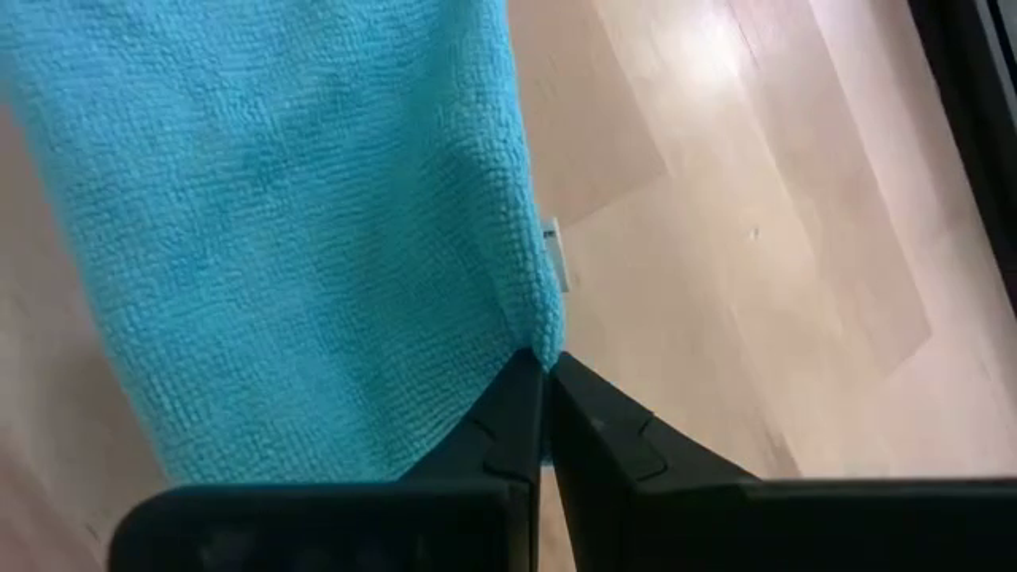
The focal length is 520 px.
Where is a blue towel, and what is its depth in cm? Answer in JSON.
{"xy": [277, 143], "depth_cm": 11.7}
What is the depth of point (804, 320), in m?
0.186
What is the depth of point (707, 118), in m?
0.169
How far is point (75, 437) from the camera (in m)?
0.104
